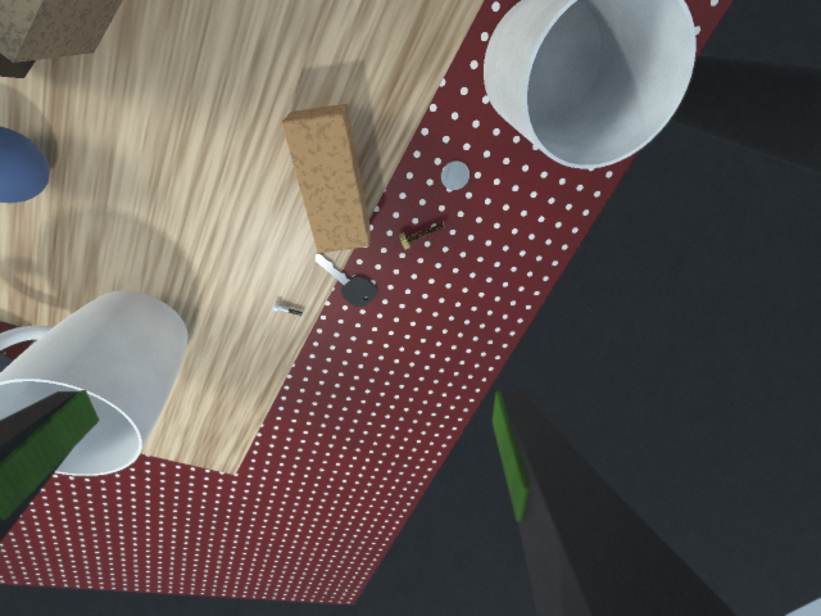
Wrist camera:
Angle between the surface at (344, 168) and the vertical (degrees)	90
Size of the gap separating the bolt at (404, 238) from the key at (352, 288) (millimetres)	41
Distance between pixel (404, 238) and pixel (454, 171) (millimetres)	57
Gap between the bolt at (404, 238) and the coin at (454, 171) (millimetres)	23
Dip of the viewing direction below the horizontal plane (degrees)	55
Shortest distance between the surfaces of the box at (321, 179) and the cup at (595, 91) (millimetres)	84
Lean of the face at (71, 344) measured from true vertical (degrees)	2
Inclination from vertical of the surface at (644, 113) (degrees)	1
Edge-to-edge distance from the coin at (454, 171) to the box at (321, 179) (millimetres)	54
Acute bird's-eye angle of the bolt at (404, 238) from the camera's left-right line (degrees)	23
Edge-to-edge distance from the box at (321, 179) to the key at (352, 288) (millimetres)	17
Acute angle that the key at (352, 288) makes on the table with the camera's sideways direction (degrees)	50
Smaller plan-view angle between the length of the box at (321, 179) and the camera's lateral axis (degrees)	83
